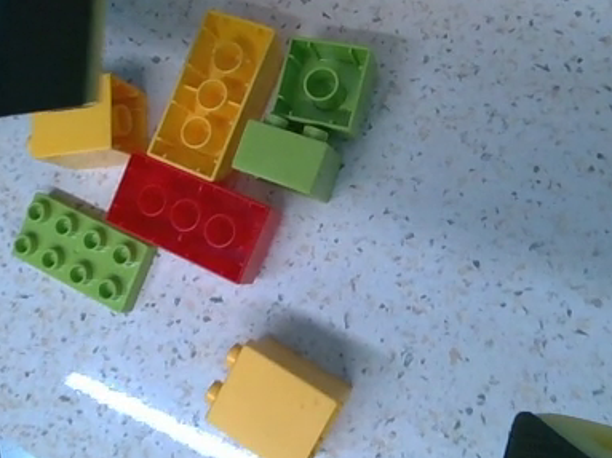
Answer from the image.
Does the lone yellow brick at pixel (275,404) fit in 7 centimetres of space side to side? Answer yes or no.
Yes
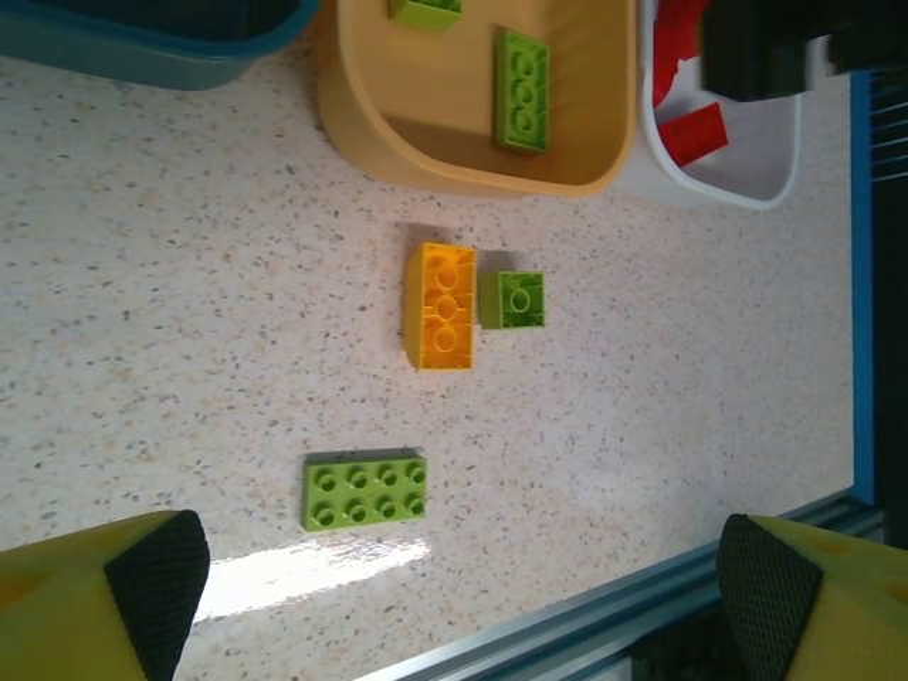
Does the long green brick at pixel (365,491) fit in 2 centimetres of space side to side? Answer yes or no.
No
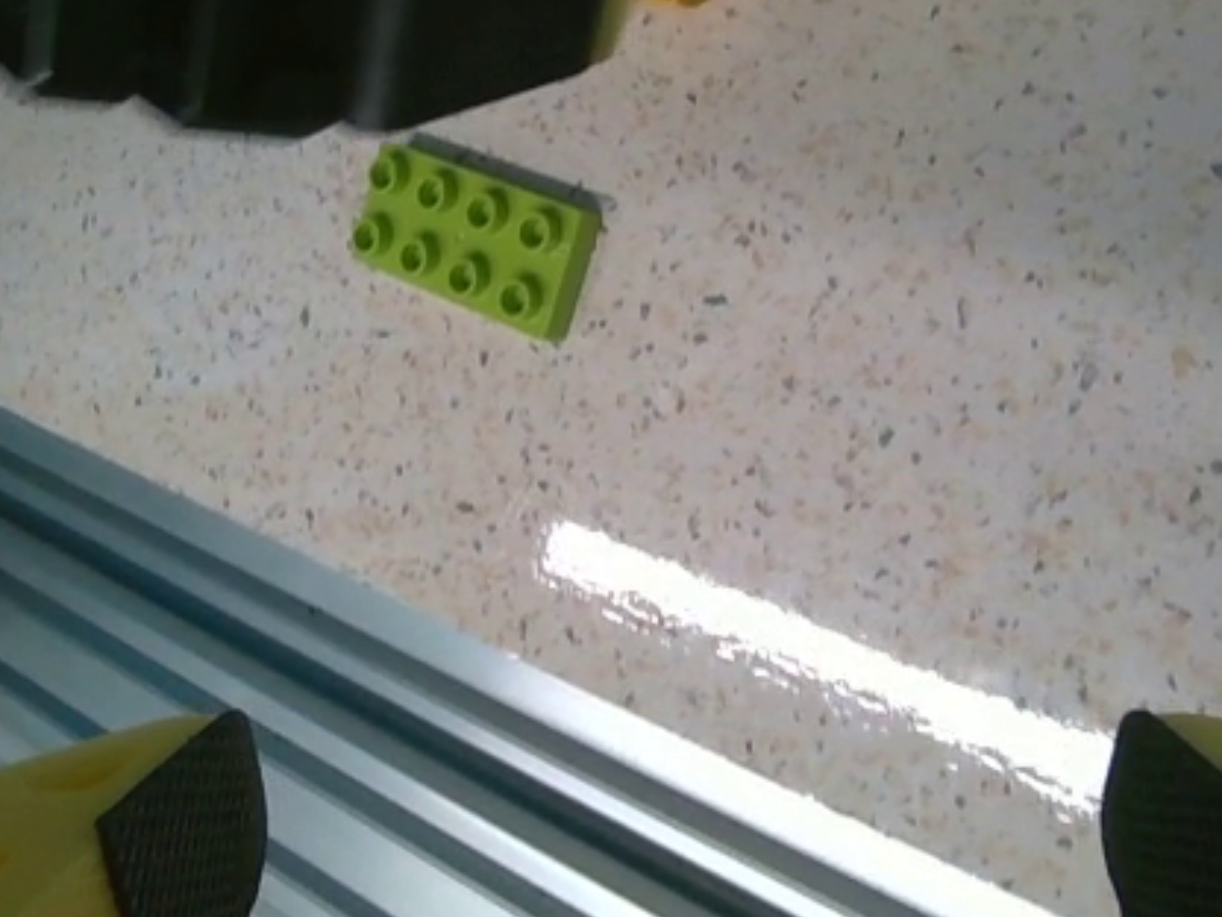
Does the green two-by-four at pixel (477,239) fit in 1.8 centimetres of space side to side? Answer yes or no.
No
